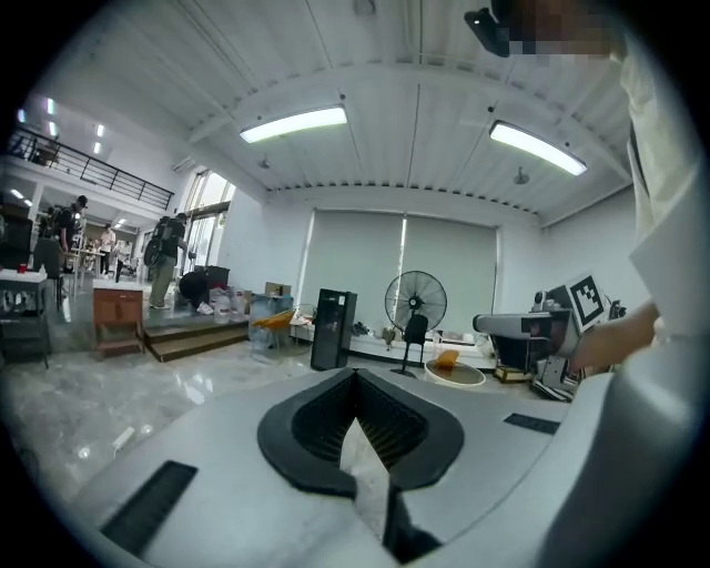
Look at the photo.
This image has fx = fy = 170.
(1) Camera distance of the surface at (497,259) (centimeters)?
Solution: The depth is 249.7 centimeters.
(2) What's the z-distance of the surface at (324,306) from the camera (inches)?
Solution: Maybe 83.2 inches.
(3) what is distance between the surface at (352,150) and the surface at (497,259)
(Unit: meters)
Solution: ~3.029 meters
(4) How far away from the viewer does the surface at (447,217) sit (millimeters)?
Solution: Roughly 2635 millimeters.
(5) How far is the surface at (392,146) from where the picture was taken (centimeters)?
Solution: I'd estimate 180.2 centimeters.
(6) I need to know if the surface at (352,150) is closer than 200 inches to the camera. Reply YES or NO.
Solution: YES
